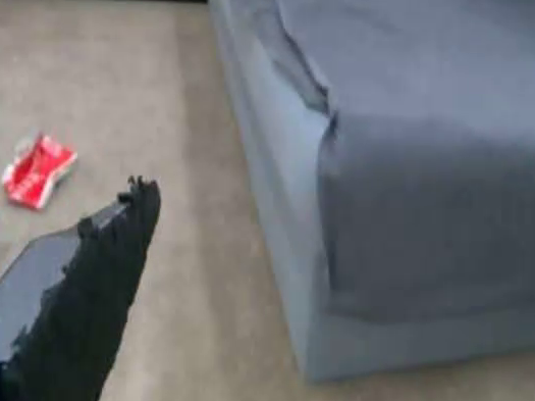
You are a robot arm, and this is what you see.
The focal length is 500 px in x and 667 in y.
Query: The red-and-white packet length, in inches?
Result: 5.6
Query: Please tell me the depth of the red-and-white packet as seen from the camera. Use inches.
Result: 37.0
